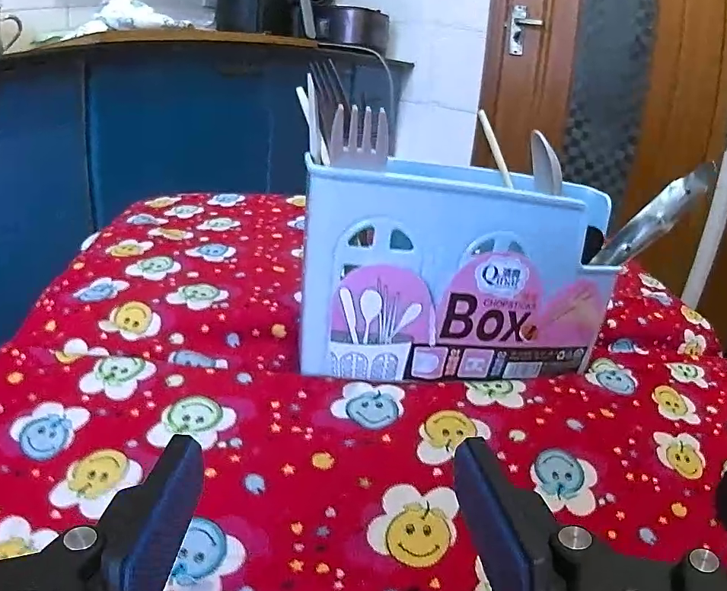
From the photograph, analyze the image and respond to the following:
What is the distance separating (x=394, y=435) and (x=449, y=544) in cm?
6.2

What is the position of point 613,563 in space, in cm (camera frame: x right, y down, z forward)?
(4.6, 4.7, 6.5)

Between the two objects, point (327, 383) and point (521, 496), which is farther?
point (327, 383)

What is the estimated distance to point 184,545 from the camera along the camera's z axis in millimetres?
146

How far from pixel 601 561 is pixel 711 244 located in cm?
164.5

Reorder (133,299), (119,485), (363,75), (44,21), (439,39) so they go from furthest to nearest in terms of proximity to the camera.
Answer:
(439,39), (363,75), (44,21), (133,299), (119,485)

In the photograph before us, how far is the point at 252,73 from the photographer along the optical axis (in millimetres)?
883

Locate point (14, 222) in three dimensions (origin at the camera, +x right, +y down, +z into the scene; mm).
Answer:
(-484, -110, 520)

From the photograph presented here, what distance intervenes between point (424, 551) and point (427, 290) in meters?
0.12

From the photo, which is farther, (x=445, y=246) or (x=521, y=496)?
(x=445, y=246)

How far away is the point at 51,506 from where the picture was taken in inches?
5.73

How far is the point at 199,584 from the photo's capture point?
0.13m

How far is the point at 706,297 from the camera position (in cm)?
125.6

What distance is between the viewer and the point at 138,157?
70.2 centimetres

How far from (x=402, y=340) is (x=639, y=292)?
301 mm

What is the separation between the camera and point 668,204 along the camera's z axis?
0.769 feet

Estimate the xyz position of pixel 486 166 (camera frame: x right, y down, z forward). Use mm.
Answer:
(431, -450, 1558)

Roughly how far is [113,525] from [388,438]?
15.1 cm

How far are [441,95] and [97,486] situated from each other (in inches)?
64.78

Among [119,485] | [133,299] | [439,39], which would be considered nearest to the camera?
[119,485]

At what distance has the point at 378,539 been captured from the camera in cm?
16.1

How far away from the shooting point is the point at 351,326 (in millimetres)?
239

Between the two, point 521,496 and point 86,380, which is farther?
point 86,380
